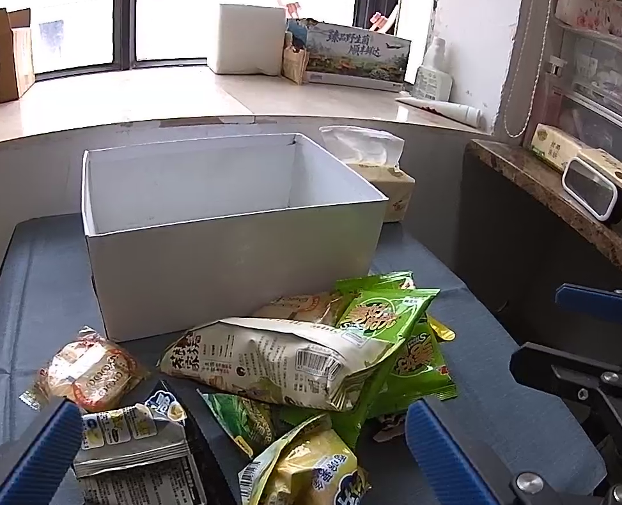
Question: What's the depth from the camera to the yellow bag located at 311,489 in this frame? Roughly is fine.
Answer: roughly 20 cm

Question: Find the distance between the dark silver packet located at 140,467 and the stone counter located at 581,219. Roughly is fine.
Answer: roughly 70 cm

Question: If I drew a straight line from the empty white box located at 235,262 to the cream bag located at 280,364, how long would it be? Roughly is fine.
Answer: roughly 12 cm

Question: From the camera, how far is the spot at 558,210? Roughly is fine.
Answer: roughly 60 cm

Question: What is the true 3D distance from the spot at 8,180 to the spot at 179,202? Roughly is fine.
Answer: roughly 26 cm

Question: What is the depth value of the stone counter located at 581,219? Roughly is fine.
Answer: roughly 55 cm

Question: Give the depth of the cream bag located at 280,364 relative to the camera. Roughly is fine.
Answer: roughly 26 cm

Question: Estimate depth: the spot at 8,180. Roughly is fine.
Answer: roughly 43 cm

